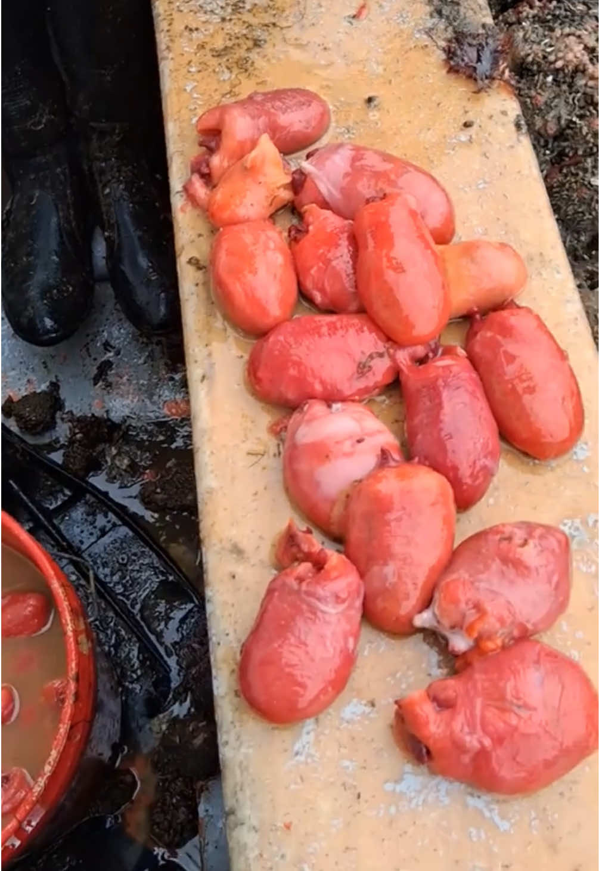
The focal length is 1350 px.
**Question:** How far does the camera sit from the black rubber boot near <135, 229>?
**Answer:** ~1.51 m.

